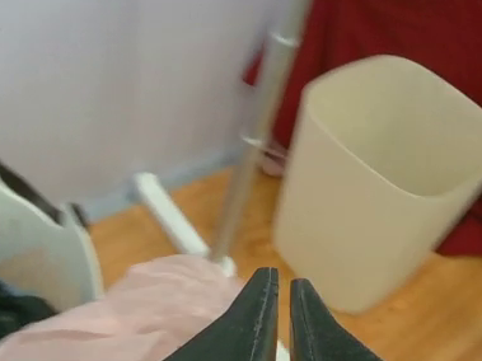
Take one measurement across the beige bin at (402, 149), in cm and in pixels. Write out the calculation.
Physical span ≈ 31.0 cm
Edge pixels: (288, 263), (444, 81)
Span in the image = √((444 - 288)² + (263 - 81)²) = 240 px
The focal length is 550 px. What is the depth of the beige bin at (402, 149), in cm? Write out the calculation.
Distance = focal length · physical span / span in the image = 550 · 31.0 / 240 = 71.0 cm
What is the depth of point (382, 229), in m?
0.59
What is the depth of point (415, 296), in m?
0.79
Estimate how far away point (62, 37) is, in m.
0.56
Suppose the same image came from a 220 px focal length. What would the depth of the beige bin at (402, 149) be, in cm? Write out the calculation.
Distance = focal length · physical span / span in the image = 220 · 31.0 / 240 = 28.4 cm
